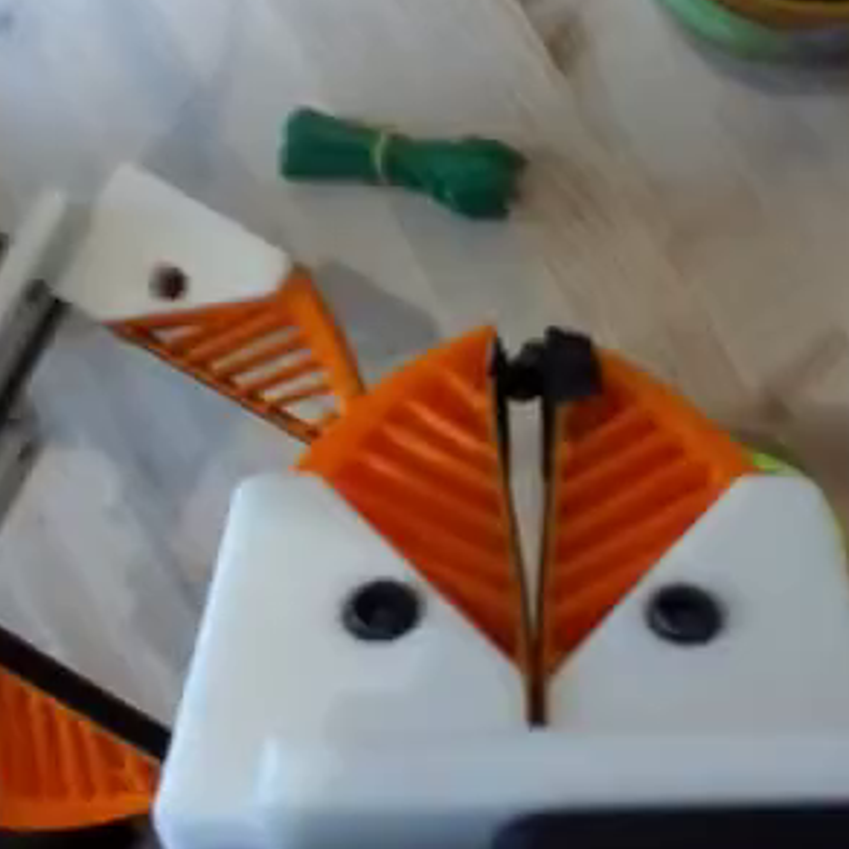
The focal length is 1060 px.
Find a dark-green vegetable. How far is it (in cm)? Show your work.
Pixel: (402, 158)
Edges: (281, 144), (516, 185)
Apparent size = √((516 − 281)² + (185 − 144)²) = 239 px
Physical size ≈ 10.0 cm
Distance from the camera = focal length × physical size / apparent size = 1060 × 10.0 / 239 = 44.4 cm
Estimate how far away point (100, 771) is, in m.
0.273
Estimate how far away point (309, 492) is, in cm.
14.6
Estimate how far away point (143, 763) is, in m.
0.273
